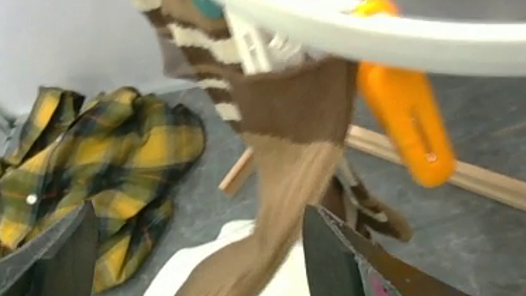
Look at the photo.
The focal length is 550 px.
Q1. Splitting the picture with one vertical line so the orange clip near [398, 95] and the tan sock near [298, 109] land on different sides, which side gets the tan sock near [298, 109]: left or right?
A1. Left.

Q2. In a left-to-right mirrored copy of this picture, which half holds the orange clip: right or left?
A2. Left.

